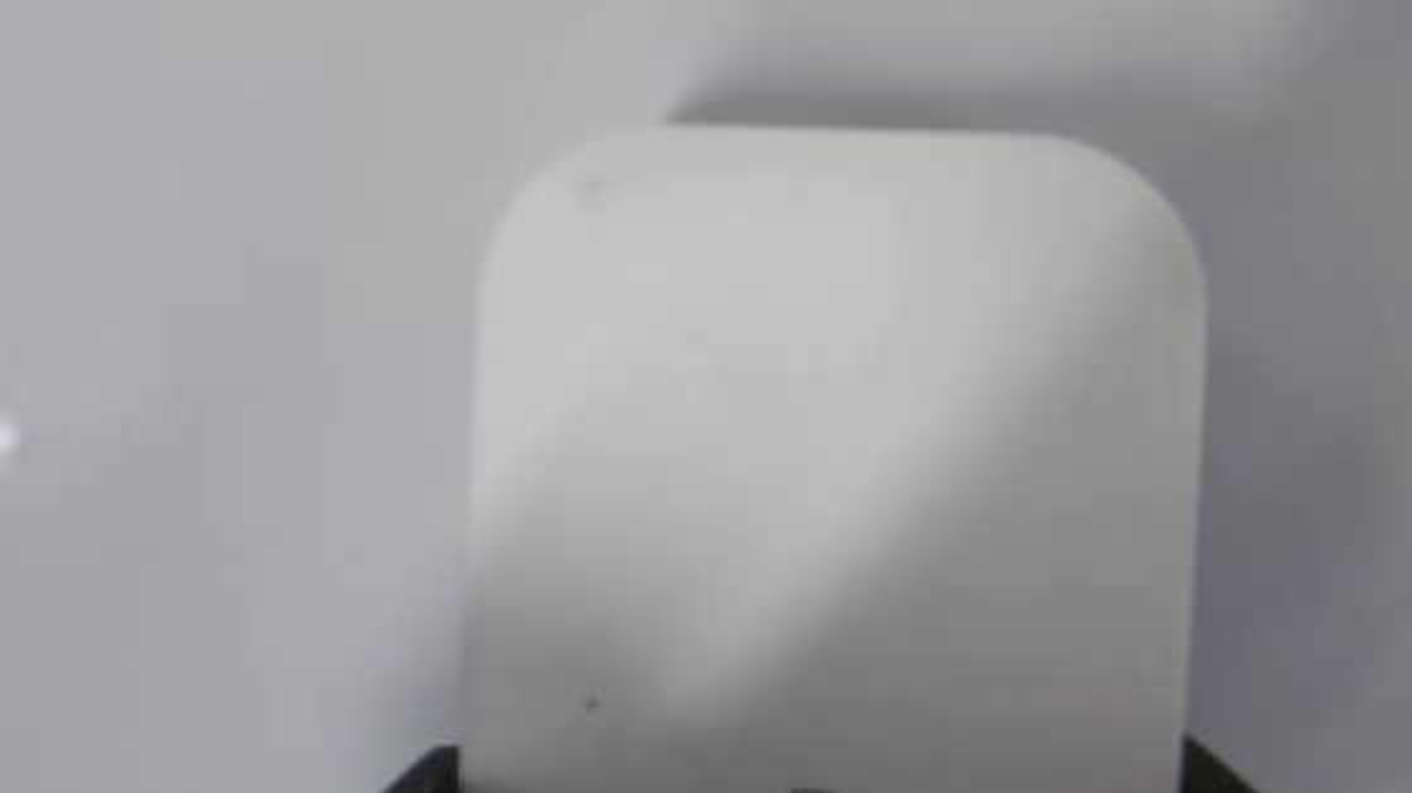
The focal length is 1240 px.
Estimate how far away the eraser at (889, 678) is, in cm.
10.7
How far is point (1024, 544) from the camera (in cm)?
10.6
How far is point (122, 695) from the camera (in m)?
0.147
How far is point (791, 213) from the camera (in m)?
0.106
